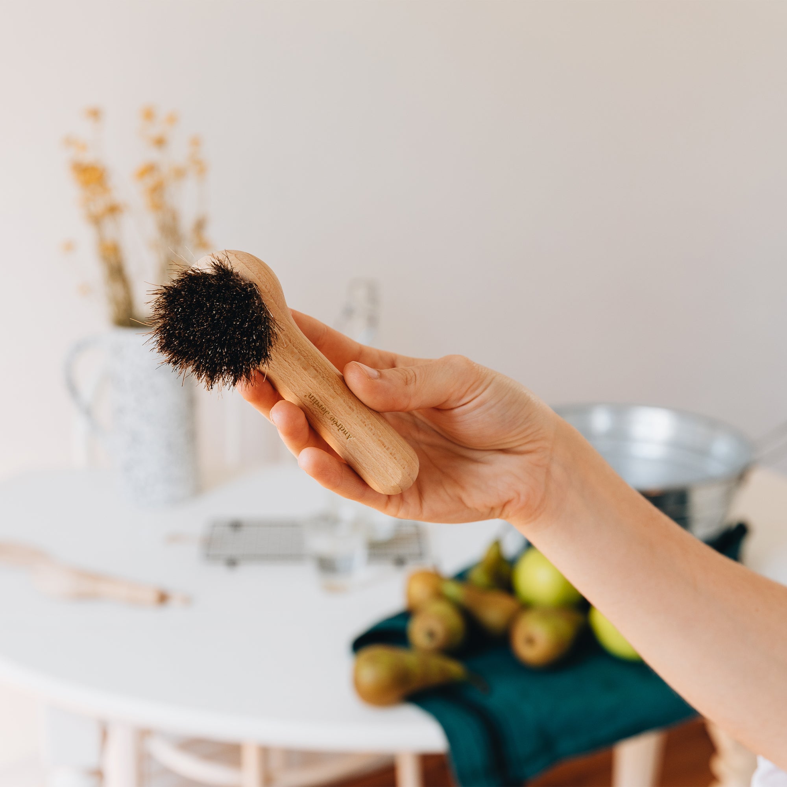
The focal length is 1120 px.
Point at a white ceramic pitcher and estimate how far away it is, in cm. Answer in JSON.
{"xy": [141, 416], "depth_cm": 114.0}
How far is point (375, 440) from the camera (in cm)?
63.8
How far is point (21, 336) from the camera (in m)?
1.419
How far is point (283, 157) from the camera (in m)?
1.533
